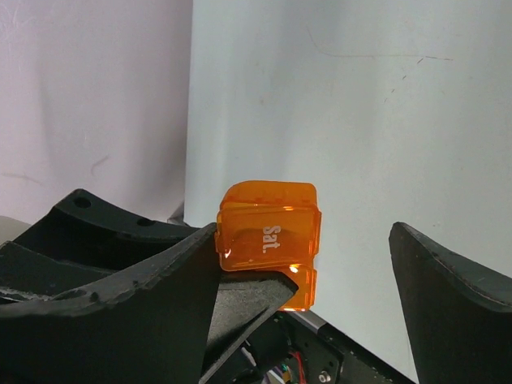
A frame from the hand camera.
Do I correct left or right to get aligned with the orange pill box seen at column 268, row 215? Reply in plain English.

Left, no doubt.

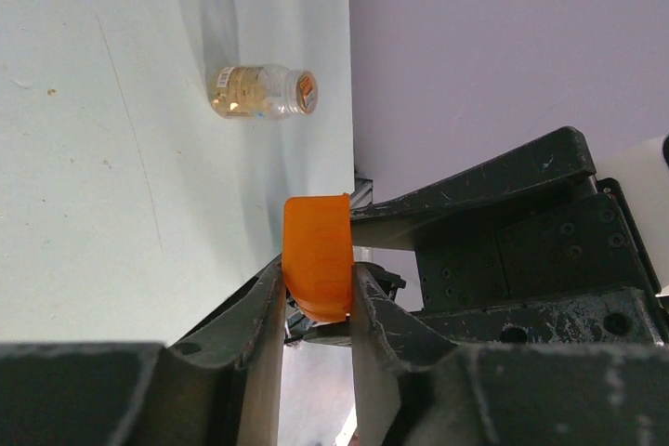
Do I correct left or right to get aligned with the vial? Reply in plain English.

Left, no doubt.

